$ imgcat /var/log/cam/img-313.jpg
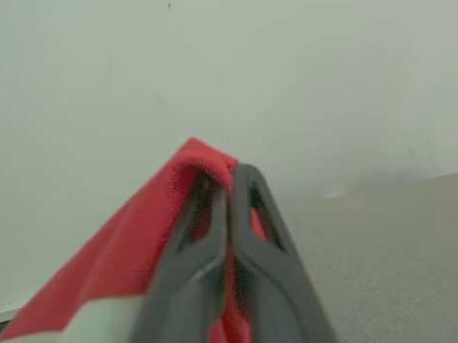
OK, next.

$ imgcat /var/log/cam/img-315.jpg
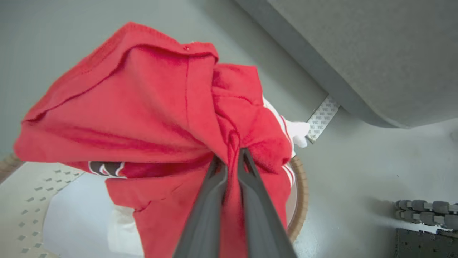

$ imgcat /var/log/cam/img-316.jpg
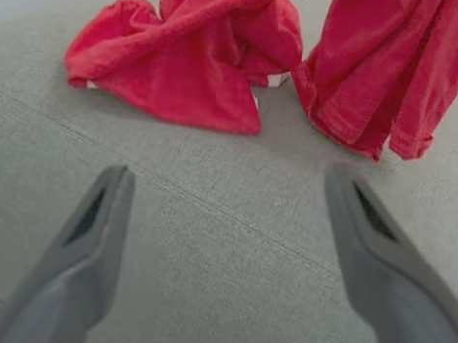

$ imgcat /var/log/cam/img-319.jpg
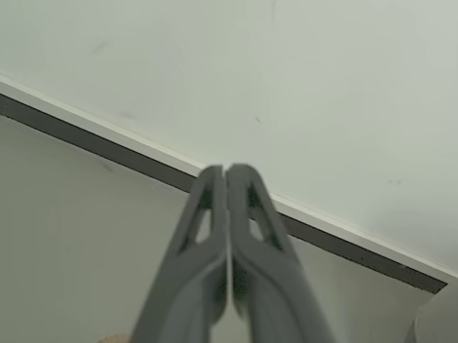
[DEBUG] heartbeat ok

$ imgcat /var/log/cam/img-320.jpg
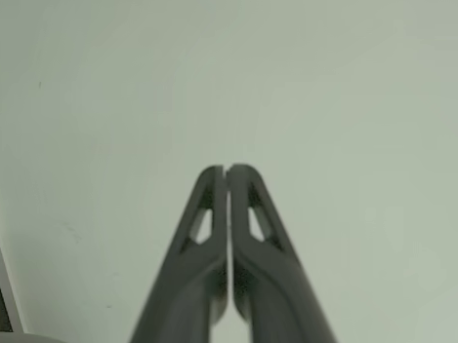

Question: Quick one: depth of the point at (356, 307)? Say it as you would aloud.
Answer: Nine hundred fifty-two millimetres.

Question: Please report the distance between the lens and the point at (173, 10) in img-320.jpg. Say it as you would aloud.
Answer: Six hundred sixty-four millimetres.

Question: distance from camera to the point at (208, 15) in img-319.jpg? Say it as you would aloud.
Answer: Six hundred eighty-one millimetres.

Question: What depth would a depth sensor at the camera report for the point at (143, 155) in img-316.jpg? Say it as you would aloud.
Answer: Three hundred seventy-five millimetres.

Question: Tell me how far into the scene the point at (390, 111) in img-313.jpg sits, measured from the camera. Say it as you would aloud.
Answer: One thousand two hundred one millimetres.

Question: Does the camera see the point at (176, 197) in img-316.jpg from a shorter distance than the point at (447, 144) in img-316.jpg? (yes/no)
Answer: Yes.

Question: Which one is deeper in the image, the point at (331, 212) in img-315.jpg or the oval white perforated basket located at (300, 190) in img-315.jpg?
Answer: The point at (331, 212) in img-315.jpg.

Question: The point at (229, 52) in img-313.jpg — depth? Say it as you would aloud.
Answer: Eight hundred twenty-two millimetres.

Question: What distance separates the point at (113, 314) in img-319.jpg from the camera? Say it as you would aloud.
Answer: Six hundred thirty-nine millimetres.

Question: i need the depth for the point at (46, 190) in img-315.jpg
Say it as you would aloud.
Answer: Two hundred three millimetres.

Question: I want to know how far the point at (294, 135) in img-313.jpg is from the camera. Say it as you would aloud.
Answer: One thousand twenty-four millimetres.

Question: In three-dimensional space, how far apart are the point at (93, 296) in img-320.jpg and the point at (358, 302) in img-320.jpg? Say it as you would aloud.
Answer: Five hundred twenty-three millimetres.

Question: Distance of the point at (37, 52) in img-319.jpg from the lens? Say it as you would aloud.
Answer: Seven hundred twenty-three millimetres.

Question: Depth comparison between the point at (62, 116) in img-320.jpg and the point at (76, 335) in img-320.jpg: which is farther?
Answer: The point at (76, 335) in img-320.jpg.

